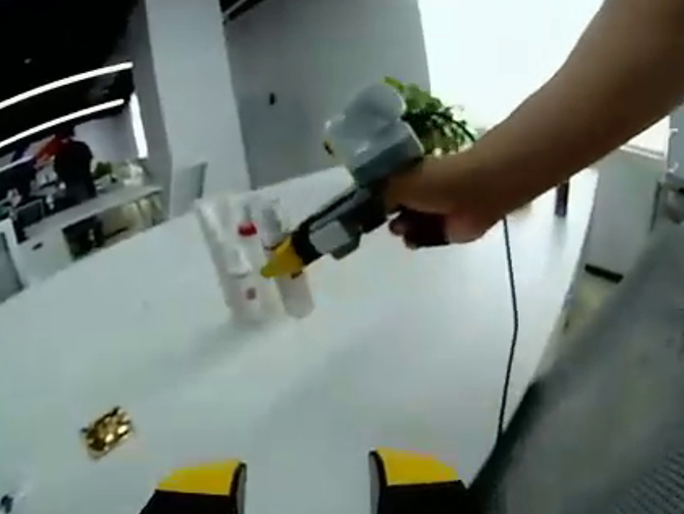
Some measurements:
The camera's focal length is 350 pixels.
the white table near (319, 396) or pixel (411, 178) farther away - The white table near (319, 396)
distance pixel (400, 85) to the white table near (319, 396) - 108.4 cm
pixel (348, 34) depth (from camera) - 255.4 cm
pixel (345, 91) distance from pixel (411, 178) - 291.3 cm
